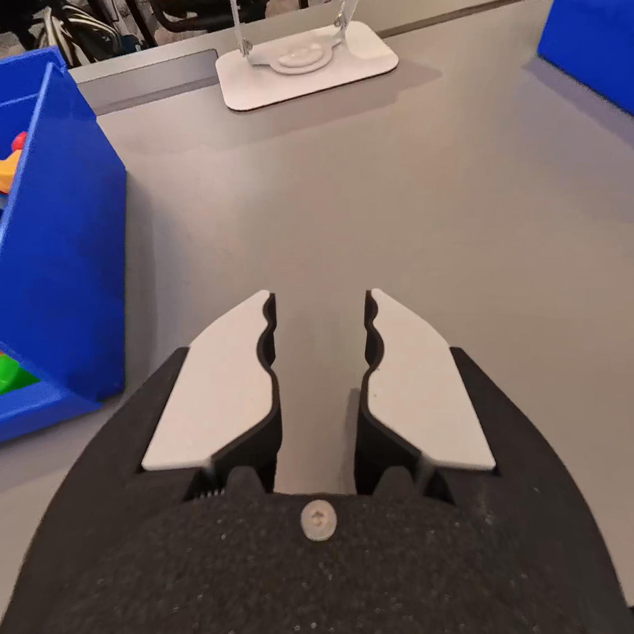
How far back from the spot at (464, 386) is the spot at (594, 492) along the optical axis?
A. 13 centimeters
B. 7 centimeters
B
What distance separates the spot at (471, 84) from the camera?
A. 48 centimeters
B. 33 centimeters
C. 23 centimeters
B
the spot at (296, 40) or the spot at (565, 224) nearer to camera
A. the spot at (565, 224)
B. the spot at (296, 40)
A
